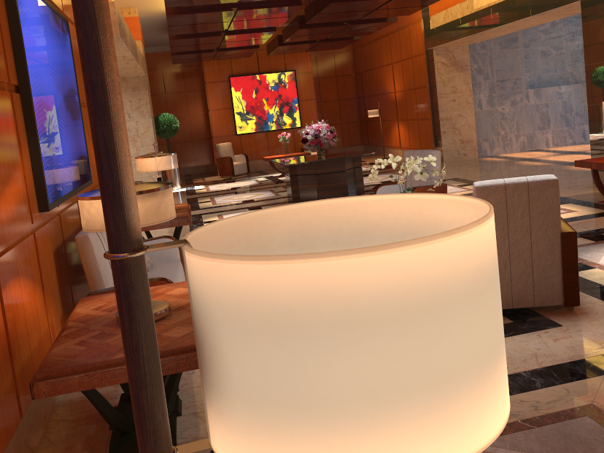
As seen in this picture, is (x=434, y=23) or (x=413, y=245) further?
(x=434, y=23)

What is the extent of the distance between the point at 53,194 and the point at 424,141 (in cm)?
1322

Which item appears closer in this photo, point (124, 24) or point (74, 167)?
point (74, 167)

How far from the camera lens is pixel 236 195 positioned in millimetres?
13572

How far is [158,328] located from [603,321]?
9.25ft

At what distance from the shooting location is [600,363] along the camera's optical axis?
3.56m

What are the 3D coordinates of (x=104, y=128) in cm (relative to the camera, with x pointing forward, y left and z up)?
(55, 17, 8)

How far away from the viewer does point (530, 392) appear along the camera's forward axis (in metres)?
3.33

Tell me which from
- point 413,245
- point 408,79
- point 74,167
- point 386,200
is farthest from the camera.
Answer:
point 408,79

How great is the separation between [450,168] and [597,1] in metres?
5.56

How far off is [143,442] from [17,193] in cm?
323

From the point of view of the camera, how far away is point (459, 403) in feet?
1.74

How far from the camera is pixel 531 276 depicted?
436 cm

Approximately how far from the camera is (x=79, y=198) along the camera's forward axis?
10.2 feet

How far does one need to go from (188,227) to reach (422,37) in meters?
8.45

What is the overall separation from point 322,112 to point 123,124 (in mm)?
21455

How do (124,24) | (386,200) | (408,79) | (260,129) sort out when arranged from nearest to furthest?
(386,200)
(124,24)
(408,79)
(260,129)

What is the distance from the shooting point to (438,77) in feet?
49.5

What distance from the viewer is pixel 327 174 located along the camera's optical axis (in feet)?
35.9

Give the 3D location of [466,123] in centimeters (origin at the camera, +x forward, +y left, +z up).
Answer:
(1539, -398, 249)

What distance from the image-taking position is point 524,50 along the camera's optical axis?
15.8m

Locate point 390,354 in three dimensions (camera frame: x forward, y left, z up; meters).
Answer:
(0.50, -0.07, -0.10)

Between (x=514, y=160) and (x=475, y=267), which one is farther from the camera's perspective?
(x=514, y=160)
